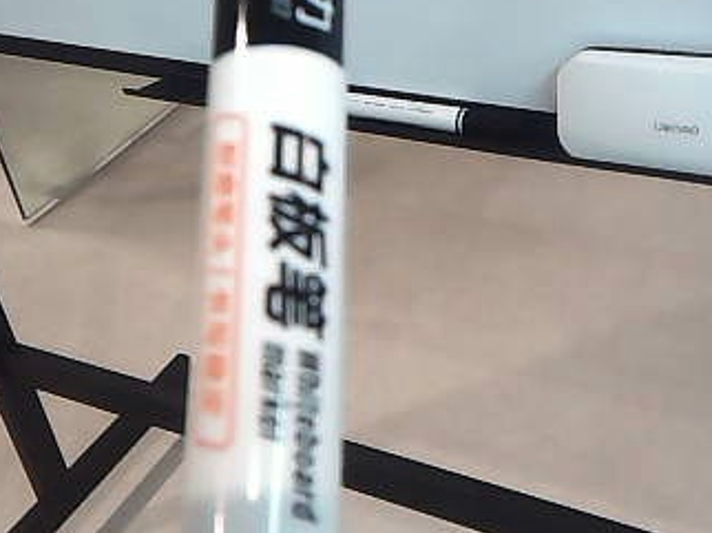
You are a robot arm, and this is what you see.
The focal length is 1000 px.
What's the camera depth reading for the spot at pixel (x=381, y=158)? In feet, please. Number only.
6.4
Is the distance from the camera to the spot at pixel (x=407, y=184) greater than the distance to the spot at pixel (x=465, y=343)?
Yes
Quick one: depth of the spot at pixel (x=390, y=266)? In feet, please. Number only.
5.4
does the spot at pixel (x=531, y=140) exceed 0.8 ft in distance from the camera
Yes
